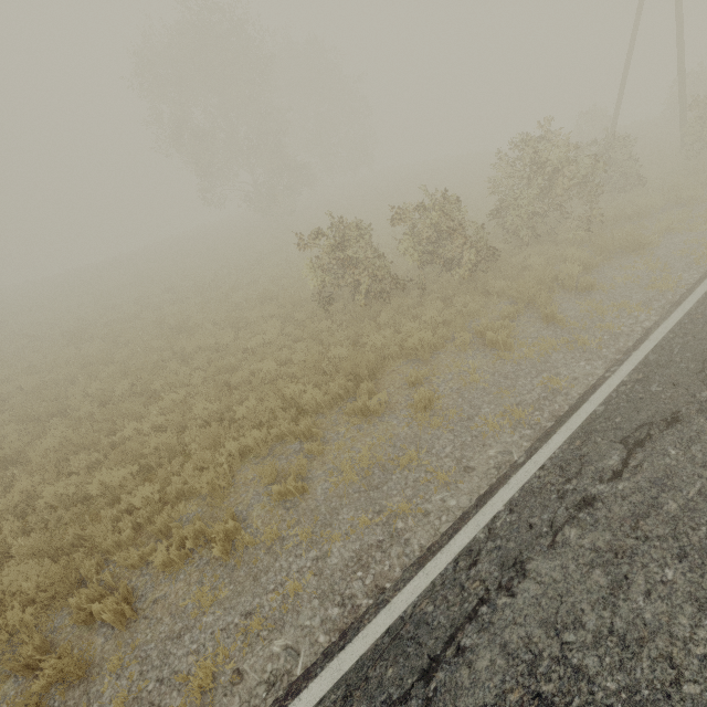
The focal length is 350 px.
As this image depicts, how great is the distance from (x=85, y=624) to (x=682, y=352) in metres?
9.67

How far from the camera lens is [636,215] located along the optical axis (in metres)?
11.8

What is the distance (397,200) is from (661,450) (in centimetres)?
2418

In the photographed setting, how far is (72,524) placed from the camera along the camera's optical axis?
5887mm

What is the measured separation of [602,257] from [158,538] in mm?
12214

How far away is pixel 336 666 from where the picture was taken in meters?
3.48

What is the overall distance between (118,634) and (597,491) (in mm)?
6163

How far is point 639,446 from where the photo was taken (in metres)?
4.62

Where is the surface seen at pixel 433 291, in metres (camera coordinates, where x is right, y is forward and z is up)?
(2.47, 10.88, 1.92)

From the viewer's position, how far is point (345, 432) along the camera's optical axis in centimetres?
643

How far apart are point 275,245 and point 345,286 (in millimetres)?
10624

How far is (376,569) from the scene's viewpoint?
430 cm

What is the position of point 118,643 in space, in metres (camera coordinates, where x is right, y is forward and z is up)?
(-2.82, 4.25, -3.49)

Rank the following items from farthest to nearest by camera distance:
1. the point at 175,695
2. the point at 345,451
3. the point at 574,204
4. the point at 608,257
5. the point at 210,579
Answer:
the point at 574,204 → the point at 608,257 → the point at 345,451 → the point at 210,579 → the point at 175,695

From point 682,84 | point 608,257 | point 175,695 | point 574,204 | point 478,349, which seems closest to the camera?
point 175,695

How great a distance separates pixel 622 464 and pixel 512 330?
159 inches

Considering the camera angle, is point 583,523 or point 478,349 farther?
point 478,349

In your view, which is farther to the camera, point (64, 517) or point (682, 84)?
point (682, 84)

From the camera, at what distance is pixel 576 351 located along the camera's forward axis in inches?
270

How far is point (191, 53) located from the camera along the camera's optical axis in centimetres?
2280

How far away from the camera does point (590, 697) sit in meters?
2.84

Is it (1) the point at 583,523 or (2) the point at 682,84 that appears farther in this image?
(2) the point at 682,84

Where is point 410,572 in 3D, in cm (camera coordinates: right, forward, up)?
(66, 410, -254)
